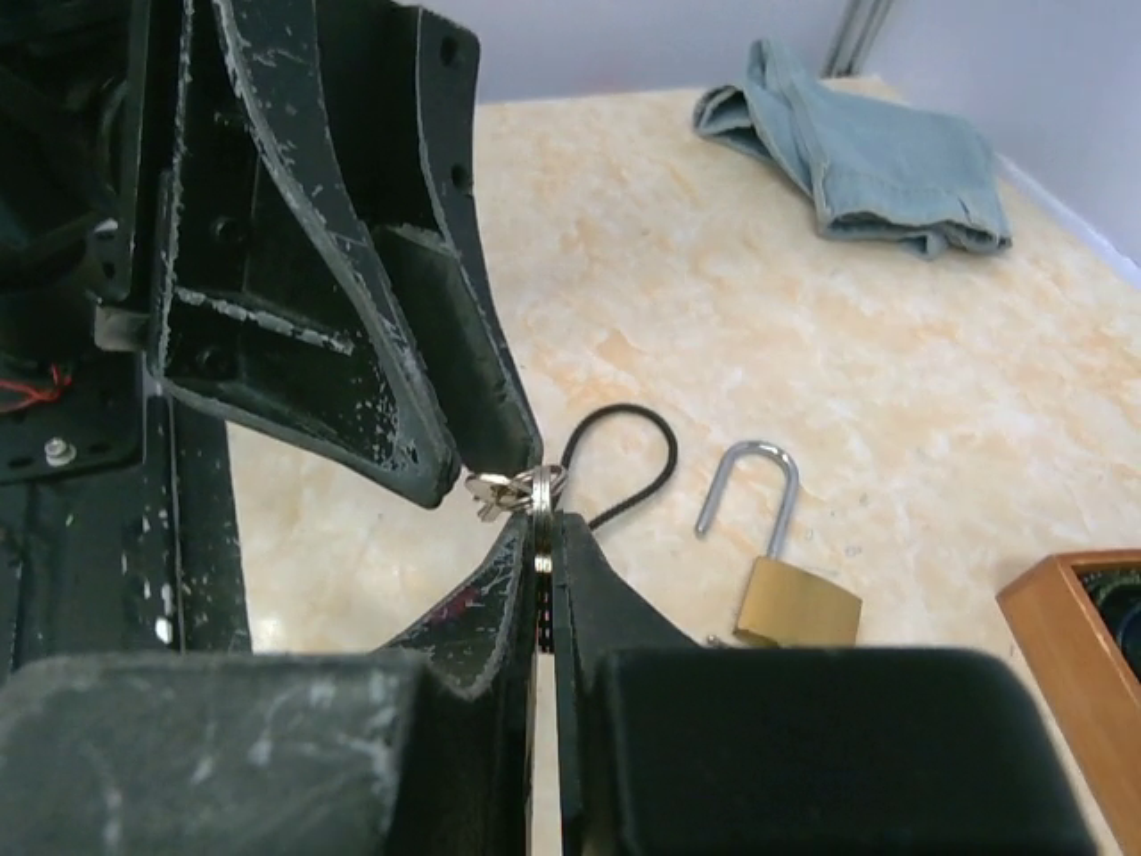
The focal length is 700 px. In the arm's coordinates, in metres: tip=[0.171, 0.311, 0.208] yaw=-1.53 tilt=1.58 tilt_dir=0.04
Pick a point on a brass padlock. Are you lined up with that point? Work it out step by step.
Brass padlock: pixel (790, 607)
Going straight down, the gripper lands at: (499, 776)
Error right in the picture ~ 0.136 m
Error up in the picture ~ 0.076 m
Picture right, in the arm's axes = (cos(yaw), sin(yaw)) = (cos(-1.53), sin(-1.53)) = (0.041, -0.999)
Picture up, in the arm's axes = (-sin(yaw), cos(yaw)) = (0.999, 0.041)
Move = error right * picture right + error up * picture up = 0.136 * (0.041, -0.999) + 0.076 * (0.999, 0.041) = (0.081, -0.133) m
Target = tip + move = (0.171, 0.311) + (0.081, -0.133) = (0.252, 0.178) m
Distance to move = sqrt(0.081**2 + (-0.133)**2) = 0.156 m
Lined up (within 0.02 m)? 0.156 >= 0.02, so no
